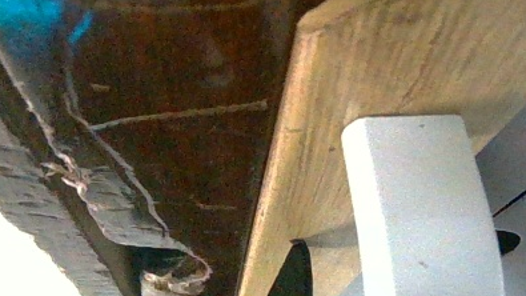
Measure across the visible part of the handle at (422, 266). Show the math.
True size ≈ 1.5 cm
Endpoints: (361, 262), (502, 272)
Size in pixels = √((502 − 361)² + (272 − 262)²) = 141 px
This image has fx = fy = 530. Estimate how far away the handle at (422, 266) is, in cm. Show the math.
Distance = focal length × true size ÷ size in pixels = 530 × 1.5 ÷ 141 = 5.6 cm
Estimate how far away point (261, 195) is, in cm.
8.5
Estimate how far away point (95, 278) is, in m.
0.130
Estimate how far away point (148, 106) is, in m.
0.063
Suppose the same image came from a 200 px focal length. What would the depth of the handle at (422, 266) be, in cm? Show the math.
Distance = focal length × true size ÷ size in pixels = 200 × 1.5 ÷ 141 = 2.1 cm
